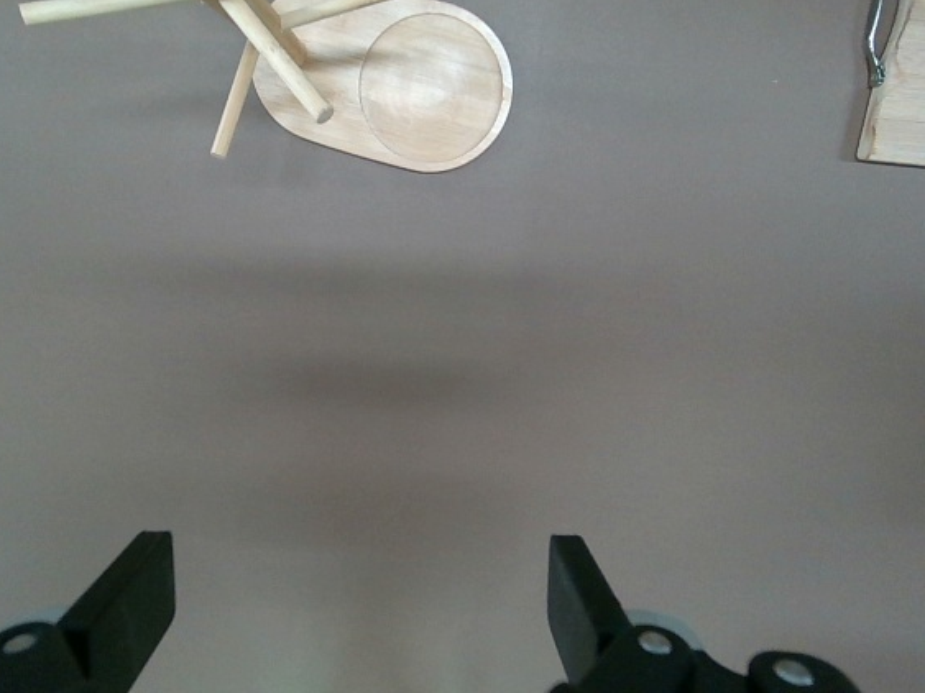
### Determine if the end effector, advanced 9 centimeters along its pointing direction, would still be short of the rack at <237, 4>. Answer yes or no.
yes

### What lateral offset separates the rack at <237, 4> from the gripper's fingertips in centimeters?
left: 6.6 centimeters

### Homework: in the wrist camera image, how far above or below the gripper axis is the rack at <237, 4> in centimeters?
up: 18.8 centimeters

